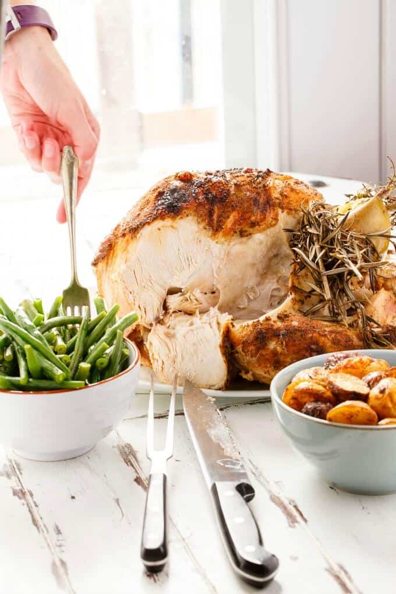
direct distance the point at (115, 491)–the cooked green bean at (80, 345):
14.5 cm
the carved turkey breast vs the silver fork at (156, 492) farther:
the carved turkey breast
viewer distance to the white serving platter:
104.3 cm
